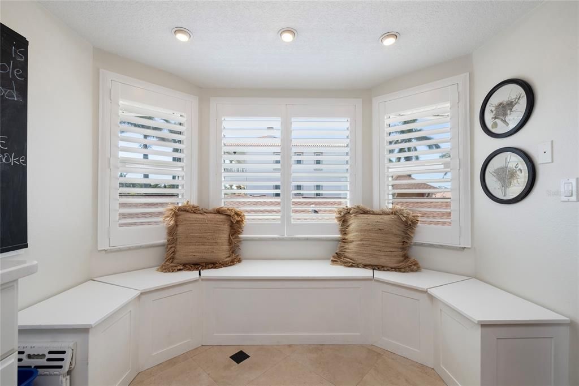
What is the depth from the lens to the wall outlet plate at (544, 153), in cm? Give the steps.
Edges: (545, 141), (545, 163)
True span parallel to the image plane ≈ 13.4 cm
Span in pixels = 163 − 141 = 22 px
Focal length ≈ 230 px
Depth = focal length × true span / span in pixels = 230 × 13.4 / 22 = 140.1 cm
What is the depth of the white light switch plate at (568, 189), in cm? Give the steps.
Edges: (570, 178), (570, 201)
True span parallel to the image plane ≈ 12.9 cm
Span in pixels = 201 − 178 = 23 px
Depth = focal length × true span / span in pixels = 230 × 12.9 / 23 = 129.0 cm
